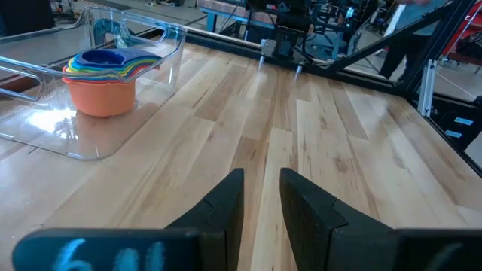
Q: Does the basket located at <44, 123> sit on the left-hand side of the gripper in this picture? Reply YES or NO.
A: YES.
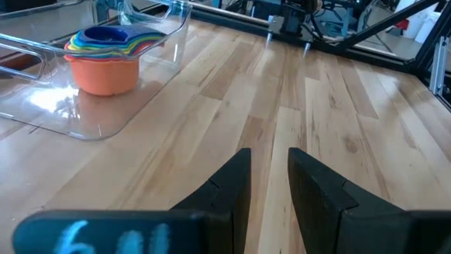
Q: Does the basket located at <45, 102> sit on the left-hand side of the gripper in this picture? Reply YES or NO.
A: YES.
